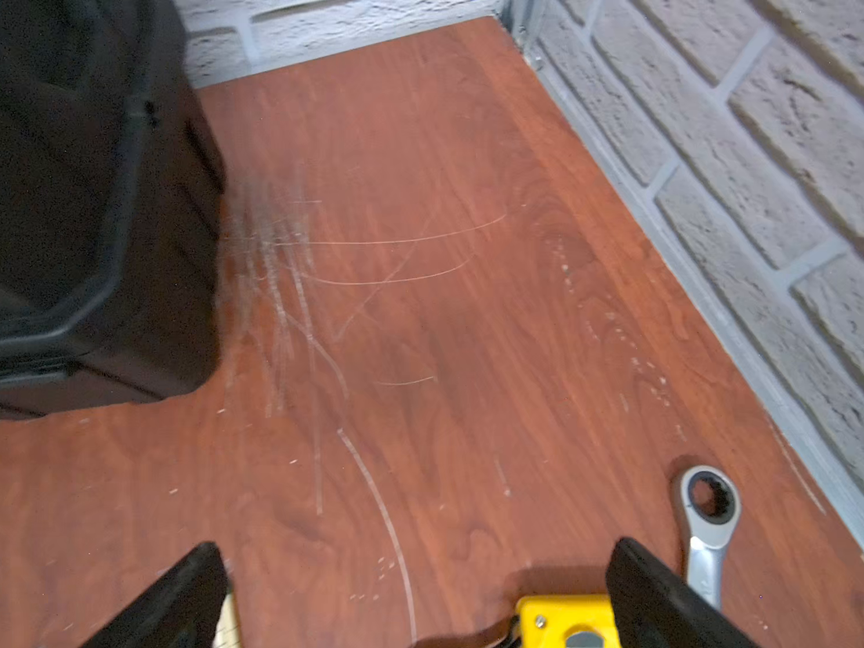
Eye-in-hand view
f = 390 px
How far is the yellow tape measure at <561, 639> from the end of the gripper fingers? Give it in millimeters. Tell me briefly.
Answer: Something like 127 millimeters.
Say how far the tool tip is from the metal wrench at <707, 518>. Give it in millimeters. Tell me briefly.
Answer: 200 millimeters in a straight line.
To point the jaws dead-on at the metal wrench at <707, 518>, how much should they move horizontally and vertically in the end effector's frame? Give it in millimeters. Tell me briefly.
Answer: You'd move 155 millimeters right and 88 millimeters down.
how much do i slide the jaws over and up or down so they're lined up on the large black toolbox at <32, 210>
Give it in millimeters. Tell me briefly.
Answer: You'd go 132 millimeters left and 67 millimeters up.
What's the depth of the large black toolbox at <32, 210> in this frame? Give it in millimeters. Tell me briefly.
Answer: Maybe 130 millimeters.
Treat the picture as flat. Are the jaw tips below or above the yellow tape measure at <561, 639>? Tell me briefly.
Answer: The jaw tips appear above the yellow tape measure at <561, 639> in the picture.
